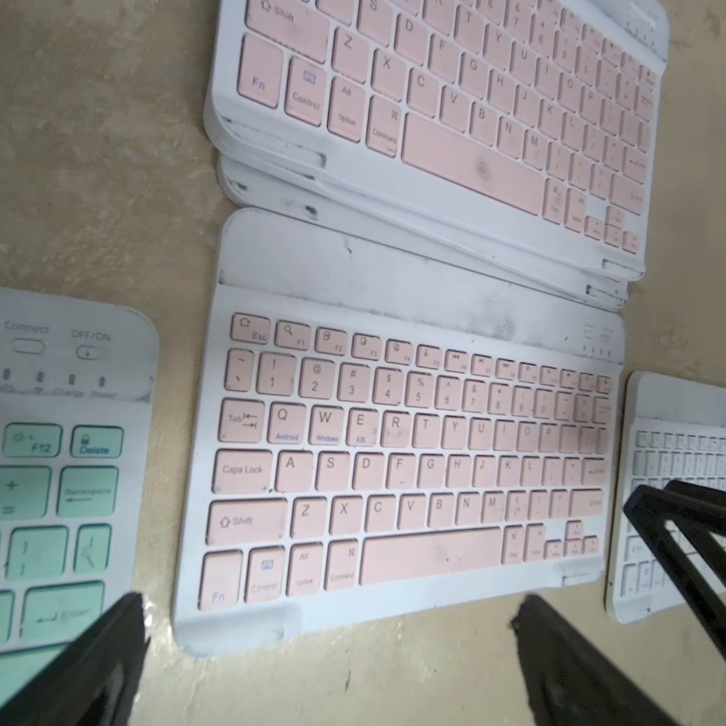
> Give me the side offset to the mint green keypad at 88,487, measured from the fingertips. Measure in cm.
left 7.7
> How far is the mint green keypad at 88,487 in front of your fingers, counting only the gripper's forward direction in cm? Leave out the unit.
3.1
